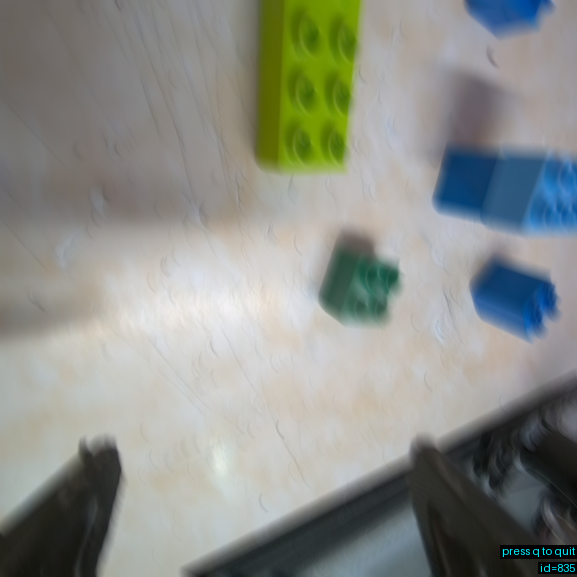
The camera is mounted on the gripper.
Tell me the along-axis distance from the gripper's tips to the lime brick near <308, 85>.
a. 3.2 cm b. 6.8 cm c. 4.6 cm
b
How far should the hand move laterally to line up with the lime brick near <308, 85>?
right by 1.7 cm
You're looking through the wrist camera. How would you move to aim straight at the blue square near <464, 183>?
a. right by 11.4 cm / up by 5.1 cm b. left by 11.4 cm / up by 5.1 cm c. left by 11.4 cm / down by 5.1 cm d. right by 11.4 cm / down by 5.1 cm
a
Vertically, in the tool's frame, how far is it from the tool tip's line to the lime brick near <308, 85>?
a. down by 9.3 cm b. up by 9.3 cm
b
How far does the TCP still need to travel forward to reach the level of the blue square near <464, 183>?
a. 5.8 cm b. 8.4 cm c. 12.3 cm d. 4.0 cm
c
